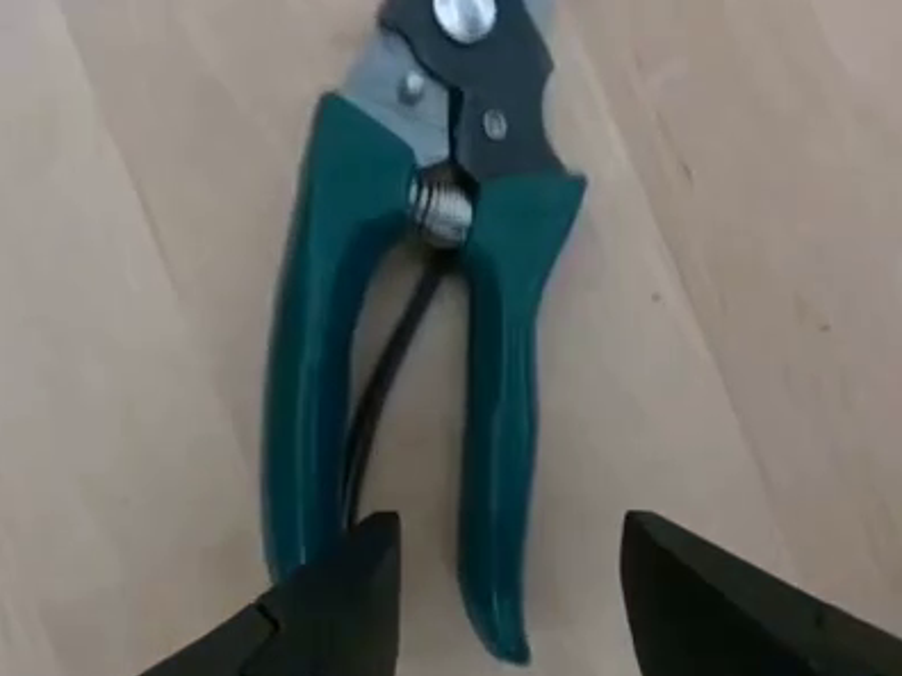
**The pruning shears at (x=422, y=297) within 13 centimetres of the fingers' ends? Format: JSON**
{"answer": true}

